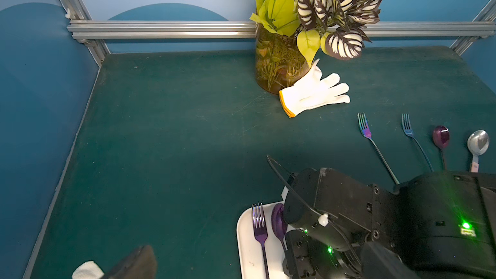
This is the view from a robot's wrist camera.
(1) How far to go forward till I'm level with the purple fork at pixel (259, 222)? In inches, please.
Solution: Roughly 8in.
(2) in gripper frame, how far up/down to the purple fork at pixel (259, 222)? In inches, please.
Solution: It's 9in down.
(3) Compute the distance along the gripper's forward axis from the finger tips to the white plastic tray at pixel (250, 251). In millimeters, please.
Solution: Approx. 169mm.
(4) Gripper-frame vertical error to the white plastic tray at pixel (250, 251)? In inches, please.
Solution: Go 10in down.
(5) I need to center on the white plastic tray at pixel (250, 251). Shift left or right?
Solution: From what I can see, left.
